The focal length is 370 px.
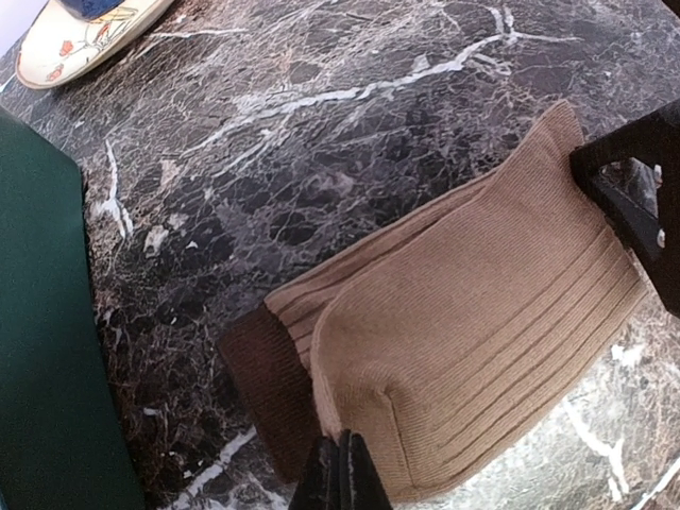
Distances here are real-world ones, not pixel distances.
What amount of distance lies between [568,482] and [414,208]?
0.448ft

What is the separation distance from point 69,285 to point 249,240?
94mm

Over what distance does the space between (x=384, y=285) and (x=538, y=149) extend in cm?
9.3

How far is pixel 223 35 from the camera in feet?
0.615

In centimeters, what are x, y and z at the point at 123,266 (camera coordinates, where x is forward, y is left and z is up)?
(16.4, 10.4, -0.5)

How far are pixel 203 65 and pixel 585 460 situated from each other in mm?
278

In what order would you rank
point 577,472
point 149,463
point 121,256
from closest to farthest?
point 577,472
point 149,463
point 121,256

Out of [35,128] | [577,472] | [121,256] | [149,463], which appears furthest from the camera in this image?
[35,128]

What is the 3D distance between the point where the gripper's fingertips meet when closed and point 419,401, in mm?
41

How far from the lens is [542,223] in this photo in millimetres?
131

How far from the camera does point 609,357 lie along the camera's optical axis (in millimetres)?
118

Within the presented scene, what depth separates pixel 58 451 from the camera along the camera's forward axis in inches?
3.87

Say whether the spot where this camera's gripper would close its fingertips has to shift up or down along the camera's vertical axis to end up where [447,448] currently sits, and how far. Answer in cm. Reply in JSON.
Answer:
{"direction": "down", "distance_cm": 1.9}

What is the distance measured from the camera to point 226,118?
0.171 meters

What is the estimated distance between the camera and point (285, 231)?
15.3 cm

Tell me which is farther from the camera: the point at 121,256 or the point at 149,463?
the point at 121,256

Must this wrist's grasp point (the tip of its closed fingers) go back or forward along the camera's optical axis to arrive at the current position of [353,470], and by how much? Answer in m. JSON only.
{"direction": "back", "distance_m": 0.021}

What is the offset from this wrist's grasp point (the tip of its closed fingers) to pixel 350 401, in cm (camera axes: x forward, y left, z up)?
(2.8, -0.4, 0.2)

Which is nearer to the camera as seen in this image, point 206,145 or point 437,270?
point 437,270

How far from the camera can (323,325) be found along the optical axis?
131 mm

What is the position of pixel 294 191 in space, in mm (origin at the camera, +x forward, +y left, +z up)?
(156, 16, 28)

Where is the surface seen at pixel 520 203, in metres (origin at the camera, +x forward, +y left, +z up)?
(0.134, -0.077, 0.022)

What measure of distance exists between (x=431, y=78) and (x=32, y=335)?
21.0 cm

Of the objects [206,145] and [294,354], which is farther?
[206,145]

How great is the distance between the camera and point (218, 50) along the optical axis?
0.606ft

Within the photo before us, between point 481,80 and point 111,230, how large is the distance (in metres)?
0.204

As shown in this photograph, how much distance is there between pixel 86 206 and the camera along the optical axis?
0.582 feet
